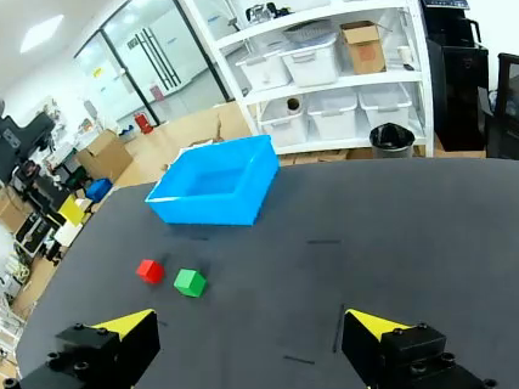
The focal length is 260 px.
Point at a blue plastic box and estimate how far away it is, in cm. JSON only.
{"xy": [218, 182], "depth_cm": 54.4}
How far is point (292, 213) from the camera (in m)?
0.402
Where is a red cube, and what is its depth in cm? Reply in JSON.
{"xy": [150, 271], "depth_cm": 40.1}
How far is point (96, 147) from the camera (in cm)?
273.4
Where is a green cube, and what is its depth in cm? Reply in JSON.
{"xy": [191, 283], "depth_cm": 34.6}
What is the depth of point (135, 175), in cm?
273.0
